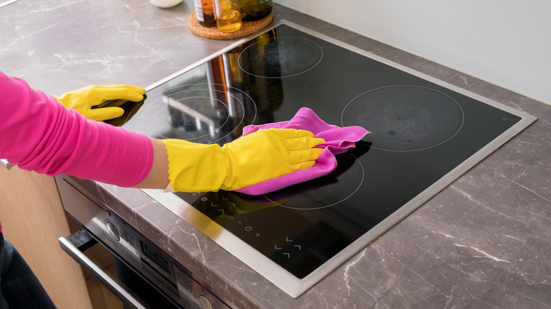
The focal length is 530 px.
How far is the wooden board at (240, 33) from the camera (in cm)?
143.8
